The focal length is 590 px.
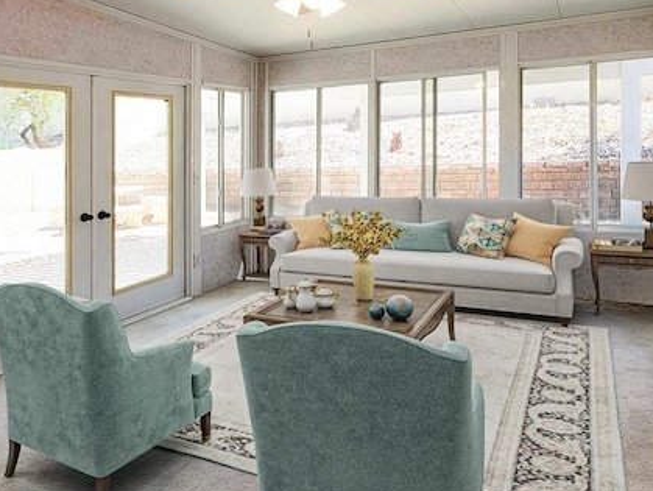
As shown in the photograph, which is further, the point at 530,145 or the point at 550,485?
the point at 530,145

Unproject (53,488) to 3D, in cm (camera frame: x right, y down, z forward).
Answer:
(-112, 99, 238)

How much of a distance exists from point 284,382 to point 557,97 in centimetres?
494

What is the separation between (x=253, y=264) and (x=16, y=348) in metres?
4.50

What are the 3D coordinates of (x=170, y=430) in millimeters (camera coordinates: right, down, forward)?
(-667, 787, 2520)

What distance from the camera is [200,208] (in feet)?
18.9

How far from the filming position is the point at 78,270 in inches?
170

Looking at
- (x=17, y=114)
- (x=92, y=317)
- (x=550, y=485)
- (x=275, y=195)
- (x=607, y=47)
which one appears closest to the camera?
(x=92, y=317)

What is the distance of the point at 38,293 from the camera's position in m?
2.11

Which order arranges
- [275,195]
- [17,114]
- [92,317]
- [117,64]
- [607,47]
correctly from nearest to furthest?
1. [92,317]
2. [17,114]
3. [117,64]
4. [607,47]
5. [275,195]

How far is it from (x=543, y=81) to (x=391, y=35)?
1.50m

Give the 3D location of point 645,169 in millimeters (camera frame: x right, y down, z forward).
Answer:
(2506, -614, 4943)

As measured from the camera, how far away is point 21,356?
7.40ft

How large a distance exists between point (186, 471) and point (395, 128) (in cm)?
462

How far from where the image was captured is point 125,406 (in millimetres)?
2231

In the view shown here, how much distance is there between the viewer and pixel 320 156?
22.2 ft

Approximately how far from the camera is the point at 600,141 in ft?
18.4

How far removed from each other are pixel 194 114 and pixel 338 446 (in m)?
4.42

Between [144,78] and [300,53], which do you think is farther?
[300,53]

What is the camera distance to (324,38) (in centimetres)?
596

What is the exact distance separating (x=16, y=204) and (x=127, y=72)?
148 cm

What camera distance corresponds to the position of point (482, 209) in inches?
221

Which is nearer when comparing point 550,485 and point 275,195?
point 550,485
